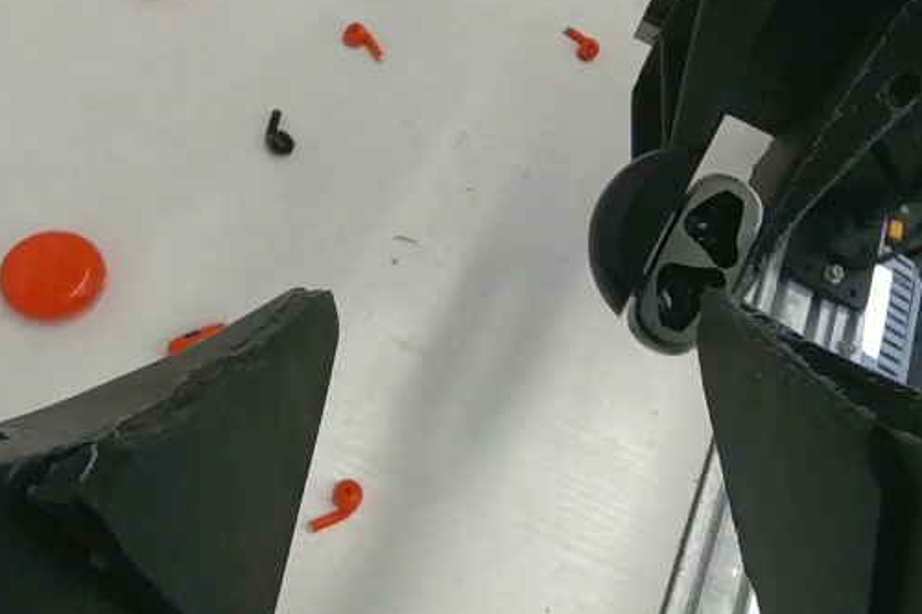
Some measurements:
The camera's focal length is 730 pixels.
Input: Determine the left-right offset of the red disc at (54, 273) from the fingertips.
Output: left: 9.5 inches
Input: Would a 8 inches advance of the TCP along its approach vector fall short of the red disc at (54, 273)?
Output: no
